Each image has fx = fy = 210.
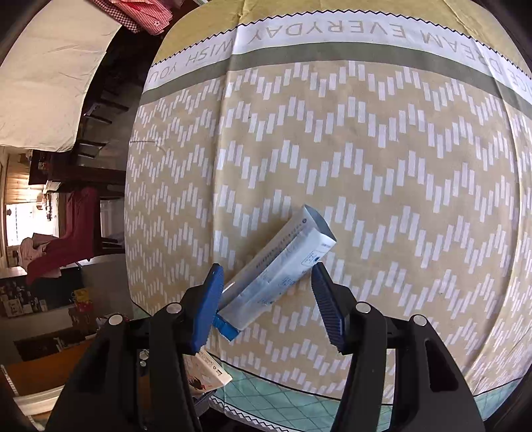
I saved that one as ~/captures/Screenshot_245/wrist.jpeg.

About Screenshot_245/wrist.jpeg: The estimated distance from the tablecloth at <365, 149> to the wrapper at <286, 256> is 8.9 cm.
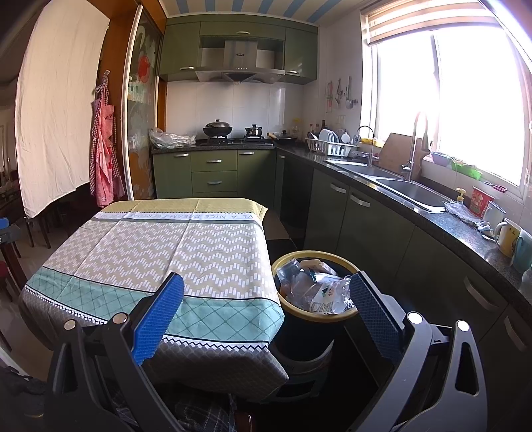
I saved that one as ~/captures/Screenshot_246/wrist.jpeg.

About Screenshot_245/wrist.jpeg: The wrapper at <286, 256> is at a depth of 12.0 cm.
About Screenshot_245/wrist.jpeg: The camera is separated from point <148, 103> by 22.3 cm.
